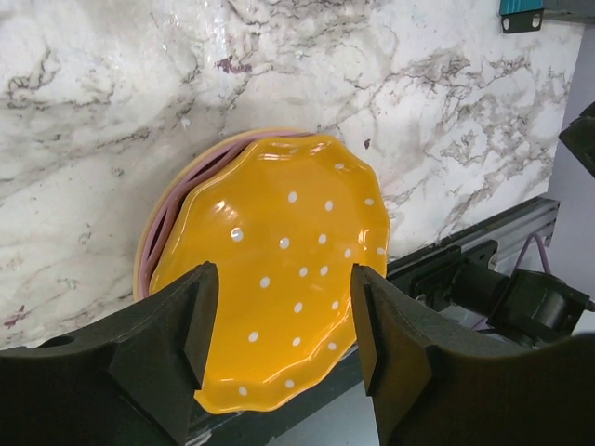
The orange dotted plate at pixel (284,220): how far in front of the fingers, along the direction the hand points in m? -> 0.080
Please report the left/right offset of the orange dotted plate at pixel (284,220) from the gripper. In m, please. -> left by 0.004
